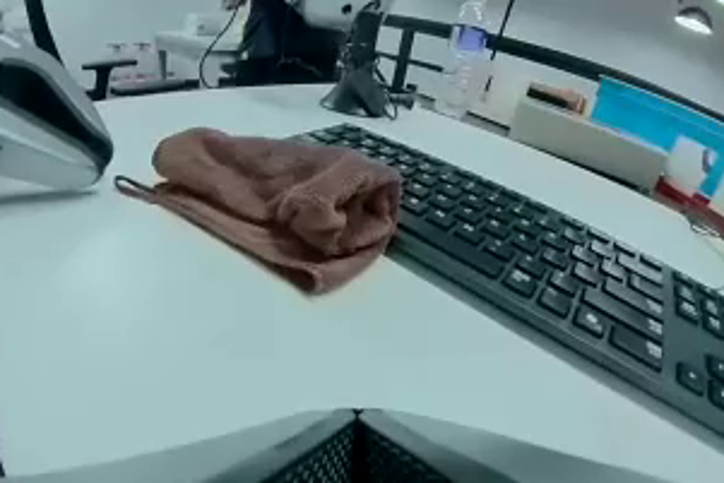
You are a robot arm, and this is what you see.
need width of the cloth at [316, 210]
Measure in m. Maybe 0.067 m.
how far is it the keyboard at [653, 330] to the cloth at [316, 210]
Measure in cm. Around 17.8 cm, point to point.
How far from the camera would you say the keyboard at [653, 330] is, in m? Looks like 0.148 m.
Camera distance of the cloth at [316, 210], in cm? It's about 16.9 cm away.
